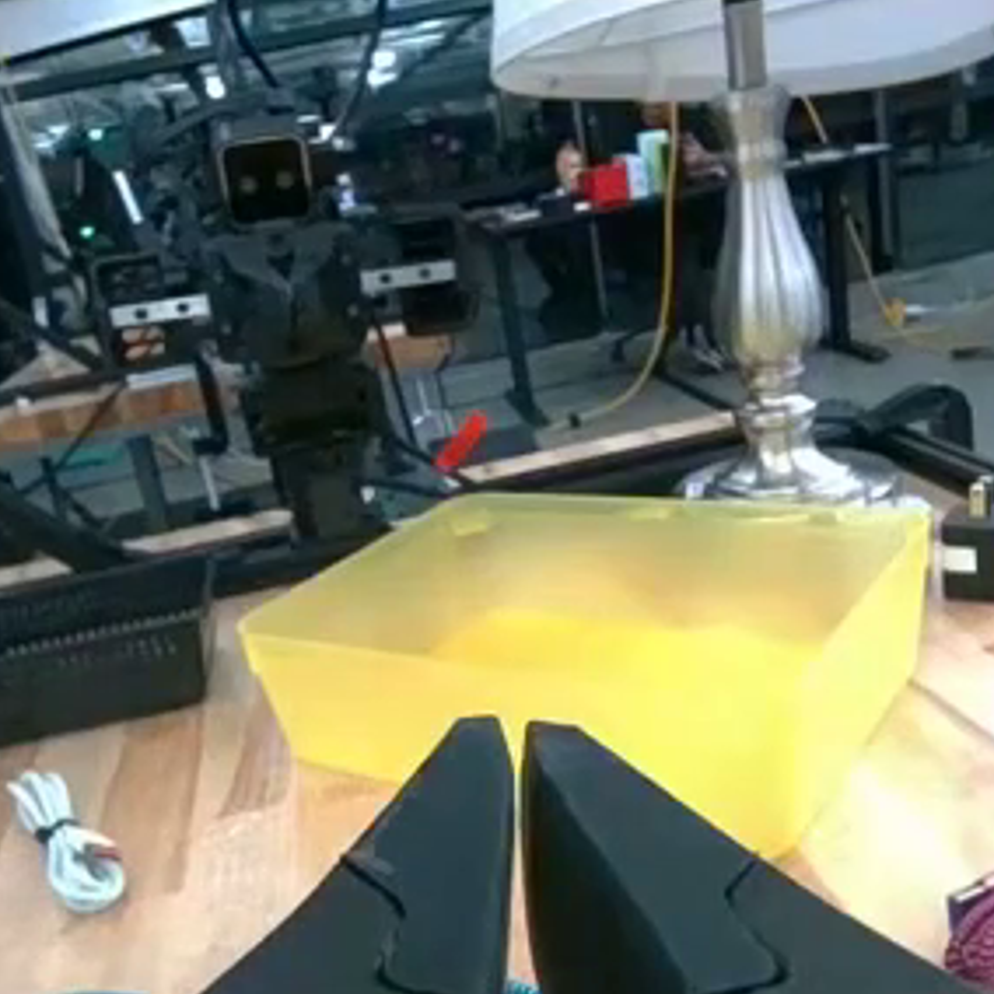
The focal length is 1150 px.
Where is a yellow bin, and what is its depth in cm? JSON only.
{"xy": [698, 628], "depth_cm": 57.1}
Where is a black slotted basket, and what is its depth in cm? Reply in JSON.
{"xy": [75, 656], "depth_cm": 57.6}
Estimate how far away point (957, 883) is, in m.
0.361
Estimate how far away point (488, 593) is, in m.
0.645
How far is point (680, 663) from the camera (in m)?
0.543
